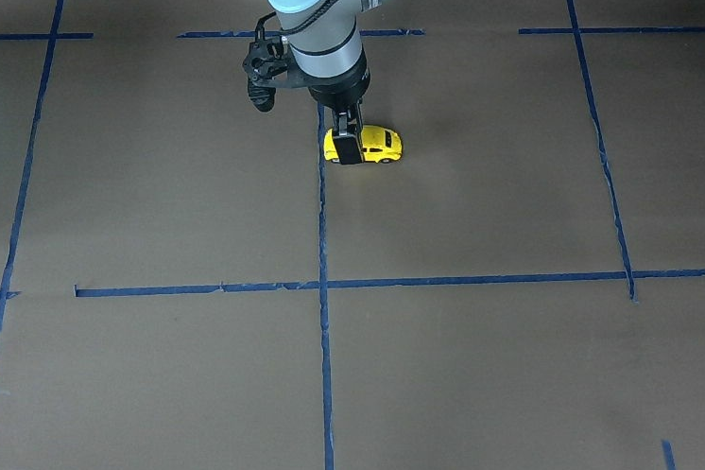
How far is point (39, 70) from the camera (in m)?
0.954
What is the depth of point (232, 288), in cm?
82.7
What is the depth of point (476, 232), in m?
0.875
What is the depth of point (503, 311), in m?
0.829
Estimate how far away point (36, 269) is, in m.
0.826
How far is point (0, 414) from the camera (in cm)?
75.4
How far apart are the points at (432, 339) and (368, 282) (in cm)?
10.8
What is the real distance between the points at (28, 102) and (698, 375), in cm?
96.6
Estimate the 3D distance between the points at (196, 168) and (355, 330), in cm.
31.1
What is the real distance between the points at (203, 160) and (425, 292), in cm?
35.1
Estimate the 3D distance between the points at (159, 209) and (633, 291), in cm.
63.2
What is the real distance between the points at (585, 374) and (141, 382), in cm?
53.9
